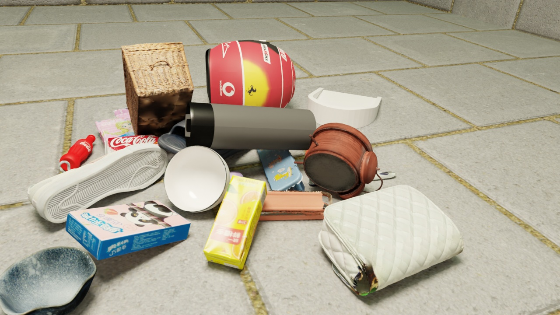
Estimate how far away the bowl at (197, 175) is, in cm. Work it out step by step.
Edge pixels: (195, 145), (195, 212)
Actual size across the view ≈ 11.8 cm
Apparent size = 212 - 145 = 67 px
Focal length ≈ 400 px
Depth = focal length · actual size / apparent size = 400 · 11.8 / 67 = 70.4 cm
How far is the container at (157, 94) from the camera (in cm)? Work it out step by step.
Edge pixels: (157, 43), (157, 135)
Actual size across the view ≈ 18.6 cm
Apparent size = 135 - 43 = 92 px
Depth = focal length · actual size / apparent size = 400 · 18.6 / 92 = 80.9 cm
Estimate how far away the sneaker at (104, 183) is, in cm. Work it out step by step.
Edge pixels: (34, 208), (167, 153)
Actual size across the view ≈ 25.4 cm
Apparent size = √((167 - 34)² + (208 - 153)²) = 144 px
Depth = focal length · actual size / apparent size = 400 · 25.4 / 144 = 70.6 cm
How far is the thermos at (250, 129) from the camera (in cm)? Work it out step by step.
Edge pixels: (186, 122), (315, 130)
Actual size across the view ≈ 24.4 cm
Apparent size = √((315 - 186)² + (130 - 122)²) = 129 px
Depth = focal length · actual size / apparent size = 400 · 24.4 / 129 = 75.7 cm
